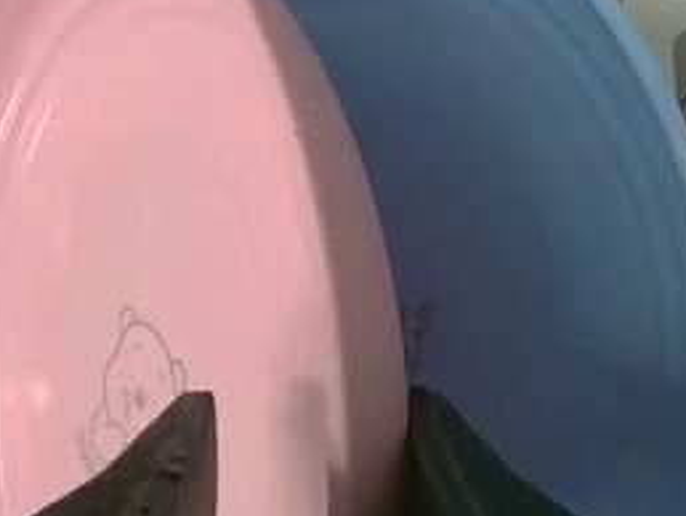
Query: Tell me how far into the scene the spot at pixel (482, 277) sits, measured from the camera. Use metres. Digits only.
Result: 0.193
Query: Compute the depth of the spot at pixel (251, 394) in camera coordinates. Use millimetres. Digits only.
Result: 166
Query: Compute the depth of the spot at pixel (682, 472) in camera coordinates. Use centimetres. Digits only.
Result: 16.3
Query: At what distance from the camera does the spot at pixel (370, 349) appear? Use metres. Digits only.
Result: 0.124
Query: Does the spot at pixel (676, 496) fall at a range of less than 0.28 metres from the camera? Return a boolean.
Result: True
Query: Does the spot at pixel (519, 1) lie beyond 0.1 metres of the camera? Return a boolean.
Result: True
